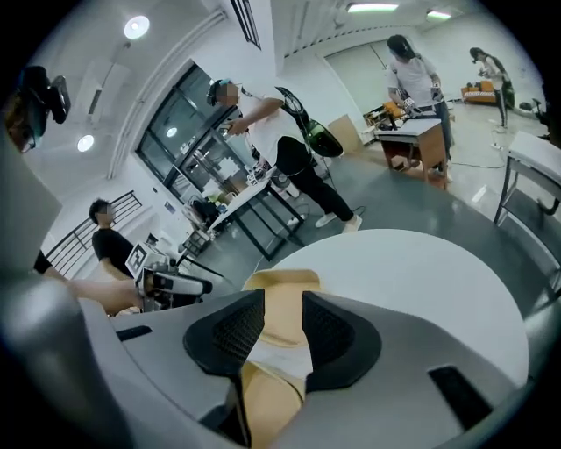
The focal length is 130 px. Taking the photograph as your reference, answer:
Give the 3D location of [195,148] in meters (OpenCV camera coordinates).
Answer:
(-2.455, -2.267, 3.049)

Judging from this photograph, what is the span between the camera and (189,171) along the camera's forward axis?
11.164 feet

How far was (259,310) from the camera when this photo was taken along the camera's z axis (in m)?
0.097

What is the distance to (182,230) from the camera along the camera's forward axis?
3990mm

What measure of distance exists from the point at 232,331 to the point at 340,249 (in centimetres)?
22.9

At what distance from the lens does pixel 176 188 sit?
3568 mm

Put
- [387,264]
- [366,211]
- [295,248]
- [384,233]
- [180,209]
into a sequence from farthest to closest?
[180,209]
[295,248]
[366,211]
[384,233]
[387,264]

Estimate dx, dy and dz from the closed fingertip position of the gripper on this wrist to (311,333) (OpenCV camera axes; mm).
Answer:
(31, 32, -18)

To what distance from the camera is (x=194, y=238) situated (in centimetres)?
396.4

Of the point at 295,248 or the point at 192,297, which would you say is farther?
the point at 295,248

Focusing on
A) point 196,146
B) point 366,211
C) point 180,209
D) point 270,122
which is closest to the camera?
point 270,122

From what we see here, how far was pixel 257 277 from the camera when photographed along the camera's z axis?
243mm

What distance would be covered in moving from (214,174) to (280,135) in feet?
11.401

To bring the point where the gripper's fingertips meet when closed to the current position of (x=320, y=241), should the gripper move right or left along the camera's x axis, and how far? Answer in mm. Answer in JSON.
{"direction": "right", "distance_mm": 94}

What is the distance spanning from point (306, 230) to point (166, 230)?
5121mm

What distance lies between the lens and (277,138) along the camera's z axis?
80.7cm

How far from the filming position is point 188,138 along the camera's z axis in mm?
2871

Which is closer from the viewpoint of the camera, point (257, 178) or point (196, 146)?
point (257, 178)

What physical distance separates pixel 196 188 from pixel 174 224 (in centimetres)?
157.5

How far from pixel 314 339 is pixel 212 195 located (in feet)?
4.524

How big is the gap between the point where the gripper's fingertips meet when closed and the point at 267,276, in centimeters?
14.2

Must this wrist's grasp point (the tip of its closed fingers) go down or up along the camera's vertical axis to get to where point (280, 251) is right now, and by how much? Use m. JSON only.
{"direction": "down", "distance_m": 0.214}

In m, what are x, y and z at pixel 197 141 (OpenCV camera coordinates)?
(-2.305, -2.388, 2.913)

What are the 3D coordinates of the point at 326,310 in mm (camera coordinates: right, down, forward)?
(29, 54, 76)

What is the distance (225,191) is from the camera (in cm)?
378.9

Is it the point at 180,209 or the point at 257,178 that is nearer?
the point at 257,178

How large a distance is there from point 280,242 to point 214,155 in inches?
129.91
